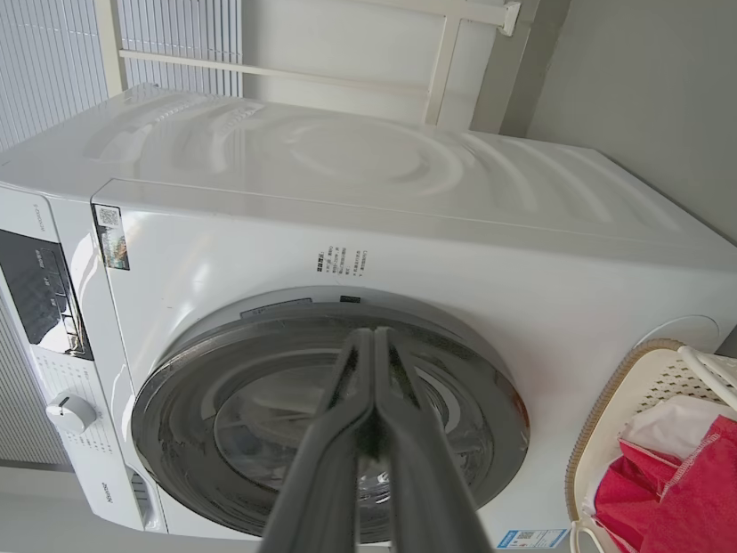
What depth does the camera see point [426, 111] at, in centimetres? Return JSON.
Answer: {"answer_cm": 107.1}
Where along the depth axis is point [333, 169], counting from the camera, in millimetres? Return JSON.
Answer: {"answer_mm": 485}
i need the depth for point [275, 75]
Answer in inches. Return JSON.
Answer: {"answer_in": 39.9}
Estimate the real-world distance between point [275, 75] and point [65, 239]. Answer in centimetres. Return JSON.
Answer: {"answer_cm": 77.5}
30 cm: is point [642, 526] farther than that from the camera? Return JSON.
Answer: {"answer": true}
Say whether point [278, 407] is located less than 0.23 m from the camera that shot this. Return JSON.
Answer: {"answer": false}
